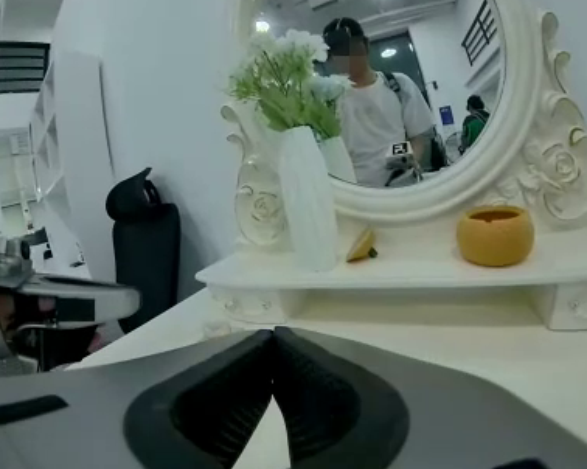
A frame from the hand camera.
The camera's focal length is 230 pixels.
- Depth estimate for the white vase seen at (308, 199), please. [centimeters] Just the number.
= 32.3
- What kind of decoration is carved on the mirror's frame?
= roses and curling scrolls
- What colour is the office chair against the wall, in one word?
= Black
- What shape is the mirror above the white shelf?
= round or oval
